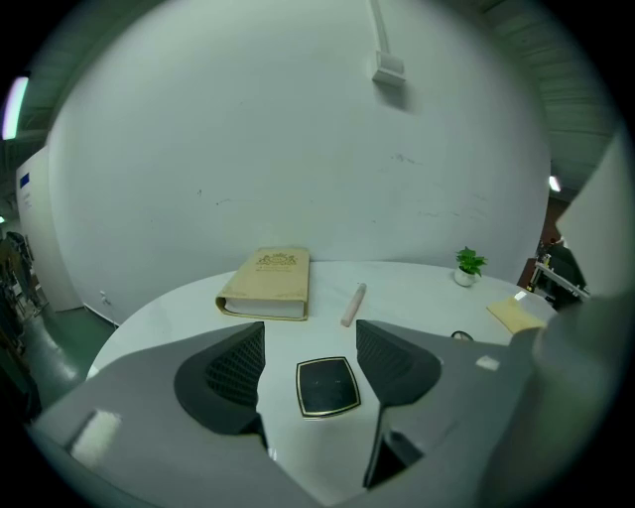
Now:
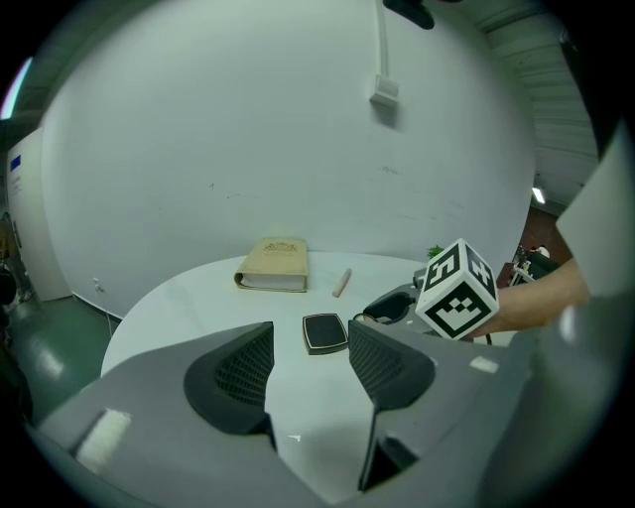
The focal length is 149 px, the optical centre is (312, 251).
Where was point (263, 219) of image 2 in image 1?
[257, 228]
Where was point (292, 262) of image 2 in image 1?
[288, 280]
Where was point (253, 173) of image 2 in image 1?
[242, 174]
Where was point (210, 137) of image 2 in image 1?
[195, 140]
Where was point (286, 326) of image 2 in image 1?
[276, 372]
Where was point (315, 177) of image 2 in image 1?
[314, 173]
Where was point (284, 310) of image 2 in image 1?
[275, 346]
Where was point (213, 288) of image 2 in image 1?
[196, 313]
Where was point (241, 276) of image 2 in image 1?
[224, 300]
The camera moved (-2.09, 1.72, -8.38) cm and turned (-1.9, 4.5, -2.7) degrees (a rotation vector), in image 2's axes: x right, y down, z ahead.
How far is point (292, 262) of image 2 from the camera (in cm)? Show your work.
Match in image 1: (288, 280)
Lens distortion: small
With the camera's turn undone = (288, 280) rotated by (1.9, -4.5, 2.7) degrees = (275, 274)
Parallax in x = 275 - 292 = -17 px
Pixels from centre = 275 - 312 = -37 px
Depth = (focal length · move right - pixels from centre · move ahead) / parallax = (149 · (-2.09) - (-37) · (-8.38)) / (-17) = (-311.41 - 310.06) / (-17) = -621.47 / (-17) = 36.6 cm
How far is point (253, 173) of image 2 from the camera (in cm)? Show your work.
Match in image 1: (242, 174)
Lens distortion: too large to triangulate
Depth ≈ 41.7 cm
